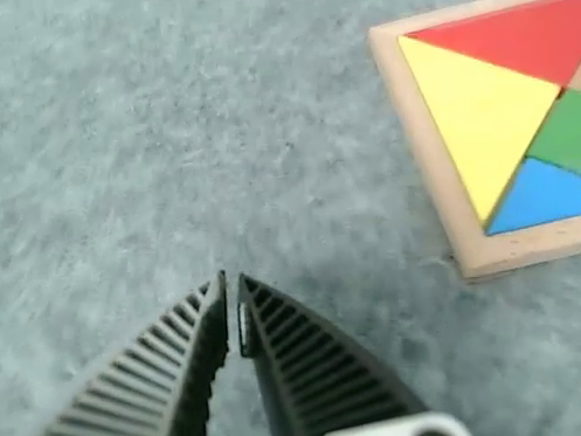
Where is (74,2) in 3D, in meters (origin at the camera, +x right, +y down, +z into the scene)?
(-0.122, -0.121, 0.292)

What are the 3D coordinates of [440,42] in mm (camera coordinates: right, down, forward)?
(63, -74, 223)

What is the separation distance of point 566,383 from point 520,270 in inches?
1.45

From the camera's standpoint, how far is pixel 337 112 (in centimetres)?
22.5

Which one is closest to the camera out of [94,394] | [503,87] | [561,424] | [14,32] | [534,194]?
[94,394]

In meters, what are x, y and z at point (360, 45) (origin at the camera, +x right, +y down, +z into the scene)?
(0.032, -0.080, 0.242)

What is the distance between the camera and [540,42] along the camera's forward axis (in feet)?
0.70

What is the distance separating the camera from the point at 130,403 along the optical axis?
85mm

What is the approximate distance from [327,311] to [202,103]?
4.51 inches

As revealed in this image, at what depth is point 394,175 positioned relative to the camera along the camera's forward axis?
0.671 feet

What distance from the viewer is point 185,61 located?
25.4 centimetres

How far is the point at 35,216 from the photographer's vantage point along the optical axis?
220 millimetres

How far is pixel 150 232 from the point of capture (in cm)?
20.8

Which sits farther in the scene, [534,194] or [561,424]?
[534,194]

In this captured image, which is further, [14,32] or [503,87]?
[14,32]

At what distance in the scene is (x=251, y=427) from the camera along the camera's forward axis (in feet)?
0.55

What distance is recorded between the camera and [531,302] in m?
0.17

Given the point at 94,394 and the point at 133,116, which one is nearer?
the point at 94,394

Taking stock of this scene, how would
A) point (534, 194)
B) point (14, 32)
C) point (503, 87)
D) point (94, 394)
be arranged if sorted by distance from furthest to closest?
point (14, 32)
point (503, 87)
point (534, 194)
point (94, 394)

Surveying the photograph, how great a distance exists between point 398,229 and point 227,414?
8.6cm

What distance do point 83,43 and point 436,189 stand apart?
198 millimetres

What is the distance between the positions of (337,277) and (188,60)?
136 mm

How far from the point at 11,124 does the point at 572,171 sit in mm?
241
